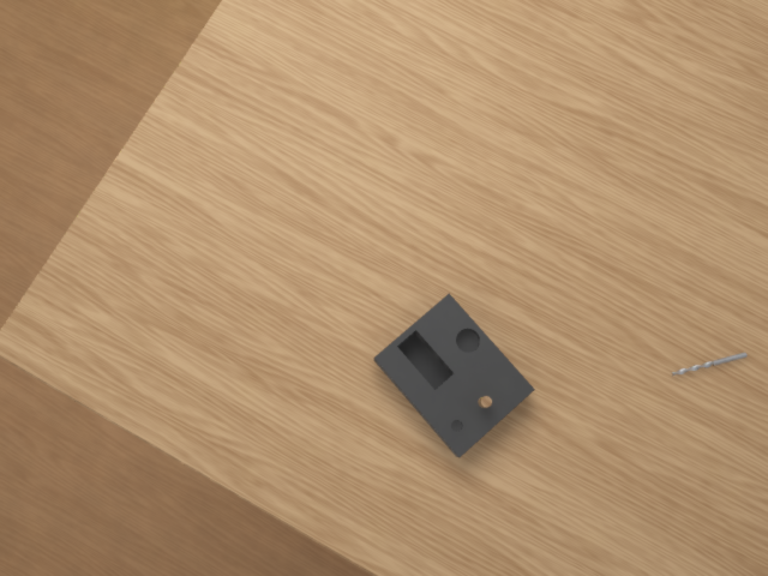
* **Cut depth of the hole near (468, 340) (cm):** 1.0 centimetres
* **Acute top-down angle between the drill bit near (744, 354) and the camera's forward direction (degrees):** 71°
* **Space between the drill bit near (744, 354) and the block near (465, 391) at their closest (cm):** 13.6 centimetres
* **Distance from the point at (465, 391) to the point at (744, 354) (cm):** 27.0 centimetres
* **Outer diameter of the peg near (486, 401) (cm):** 0.9 centimetres
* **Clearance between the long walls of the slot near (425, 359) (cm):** 2.3 centimetres
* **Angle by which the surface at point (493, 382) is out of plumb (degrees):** 90°
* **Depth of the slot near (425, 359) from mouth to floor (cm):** 2.4 centimetres
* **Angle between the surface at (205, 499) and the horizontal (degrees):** 0°
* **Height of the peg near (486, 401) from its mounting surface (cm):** 1.6 centimetres
